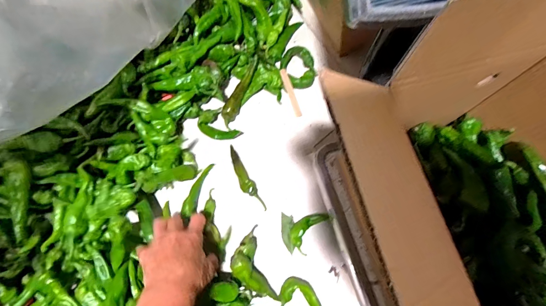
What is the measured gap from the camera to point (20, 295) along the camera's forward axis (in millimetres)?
445

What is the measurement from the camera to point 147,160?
488 mm

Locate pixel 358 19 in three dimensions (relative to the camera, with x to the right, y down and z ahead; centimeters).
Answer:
(7.6, -11.8, 27.5)

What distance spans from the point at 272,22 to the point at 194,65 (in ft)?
0.596

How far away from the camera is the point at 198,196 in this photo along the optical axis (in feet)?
1.729

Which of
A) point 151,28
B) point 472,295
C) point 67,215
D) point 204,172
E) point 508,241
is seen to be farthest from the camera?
point 204,172

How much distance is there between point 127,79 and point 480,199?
506 mm

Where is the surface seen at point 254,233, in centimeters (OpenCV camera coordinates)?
(-3.1, 13.5, 51.7)

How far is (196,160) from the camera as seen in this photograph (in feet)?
1.810

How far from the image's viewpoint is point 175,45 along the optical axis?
53.3cm

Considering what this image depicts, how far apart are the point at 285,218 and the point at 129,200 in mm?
243

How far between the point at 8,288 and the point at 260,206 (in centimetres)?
37.7

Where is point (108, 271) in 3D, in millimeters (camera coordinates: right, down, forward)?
(-232, 167, 439)

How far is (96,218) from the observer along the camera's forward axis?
44.0 cm

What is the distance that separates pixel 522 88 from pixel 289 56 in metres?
0.363

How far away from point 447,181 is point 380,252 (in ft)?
0.768

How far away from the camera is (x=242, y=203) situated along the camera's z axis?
0.530 m

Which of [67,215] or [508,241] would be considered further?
[67,215]

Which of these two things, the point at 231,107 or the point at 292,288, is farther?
the point at 231,107

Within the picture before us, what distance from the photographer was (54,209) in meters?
0.437

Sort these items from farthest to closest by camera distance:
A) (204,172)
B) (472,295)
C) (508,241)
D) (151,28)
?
(204,172) → (151,28) → (508,241) → (472,295)

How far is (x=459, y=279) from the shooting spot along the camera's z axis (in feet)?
0.729

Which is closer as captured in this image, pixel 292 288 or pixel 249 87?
pixel 292 288
